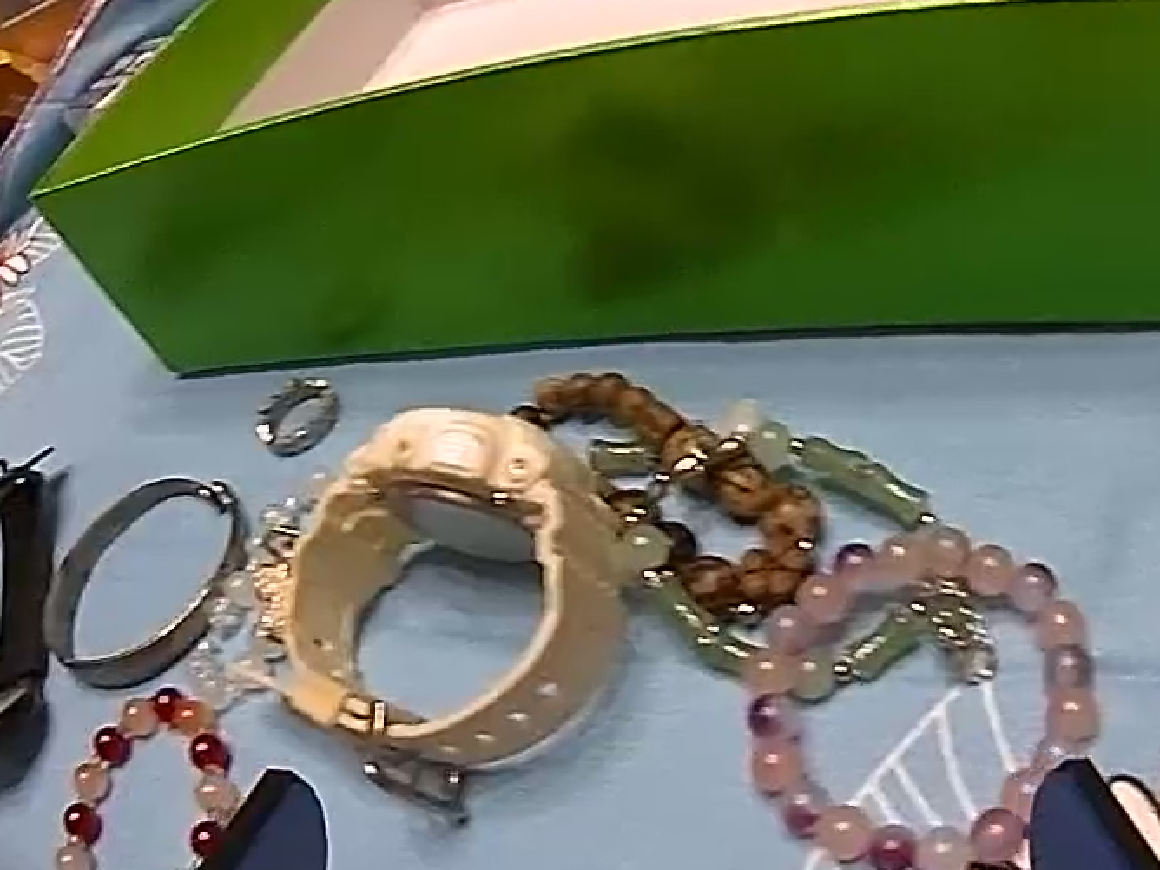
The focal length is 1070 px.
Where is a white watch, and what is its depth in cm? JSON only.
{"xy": [480, 483], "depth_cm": 17.3}
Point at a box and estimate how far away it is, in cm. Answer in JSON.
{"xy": [846, 35], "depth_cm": 15.9}
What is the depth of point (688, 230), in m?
0.20
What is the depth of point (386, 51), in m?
0.38
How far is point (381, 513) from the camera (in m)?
0.20
